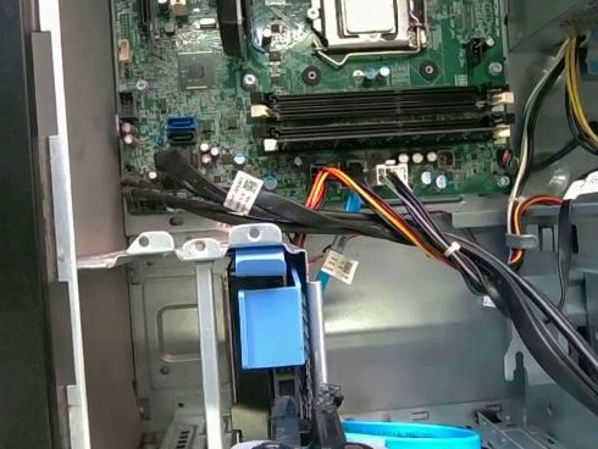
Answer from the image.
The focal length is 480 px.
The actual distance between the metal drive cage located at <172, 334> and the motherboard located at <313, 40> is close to 8.1 in.
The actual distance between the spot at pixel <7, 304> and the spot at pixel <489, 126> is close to 10.8 in.
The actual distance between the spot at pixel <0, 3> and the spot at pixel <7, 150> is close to 1.7 in.
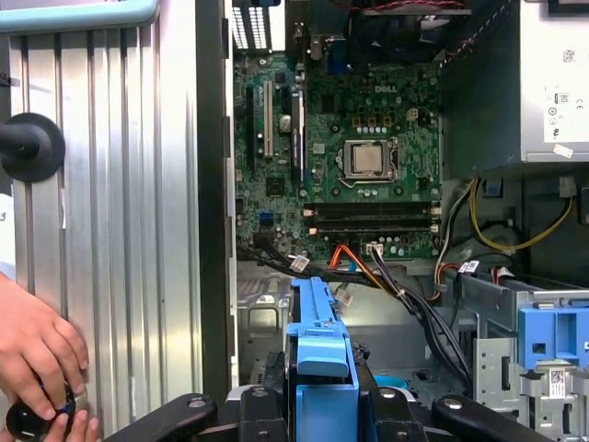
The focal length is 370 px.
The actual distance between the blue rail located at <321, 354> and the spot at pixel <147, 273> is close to 14.6 in.
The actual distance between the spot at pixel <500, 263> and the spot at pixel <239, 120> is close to 14.0 in.
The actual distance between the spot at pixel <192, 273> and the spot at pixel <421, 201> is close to 11.3 in.
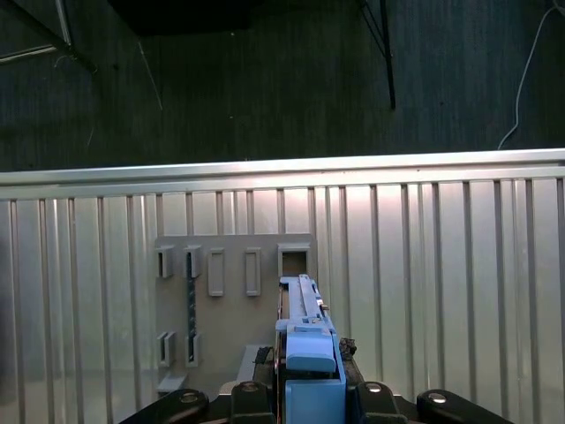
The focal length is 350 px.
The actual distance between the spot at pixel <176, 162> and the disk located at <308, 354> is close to 49.3 in.
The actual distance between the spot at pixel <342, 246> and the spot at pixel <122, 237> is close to 11.3 in.
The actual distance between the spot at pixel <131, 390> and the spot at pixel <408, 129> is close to 46.0 in.
